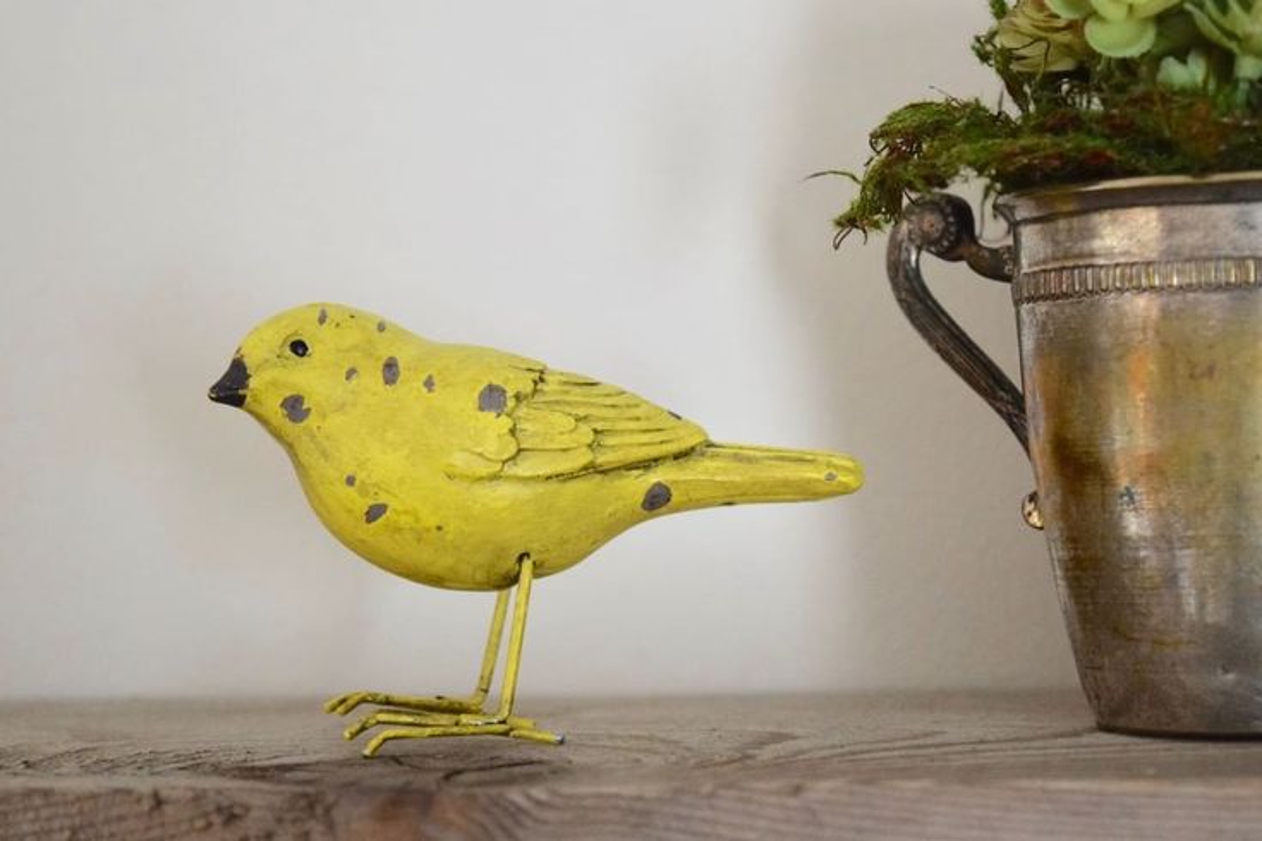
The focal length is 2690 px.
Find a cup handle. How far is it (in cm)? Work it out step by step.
Position in the image: (934, 323)
Edges: (917, 199), (1037, 526)
Span in pixels = √((1037 − 917)² + (526 − 199)²) = 348 px
Real span ≈ 8.0 cm
Distance = focal length × real span ÷ span in pixels = 2690 × 8.0 ÷ 348 = 61.8 cm
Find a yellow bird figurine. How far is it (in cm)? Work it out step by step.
Position in the image: (483, 474)
Edges: (210, 397), (854, 490)
Span in pixels = √((854 − 210)² + (490 − 397)²) = 651 px
Real span ≈ 14.4 cm
Distance = focal length × real span ÷ span in pixels = 2690 × 14.4 ÷ 651 = 59.5 cm
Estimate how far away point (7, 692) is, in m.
0.74
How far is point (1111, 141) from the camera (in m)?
0.58
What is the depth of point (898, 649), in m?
0.74
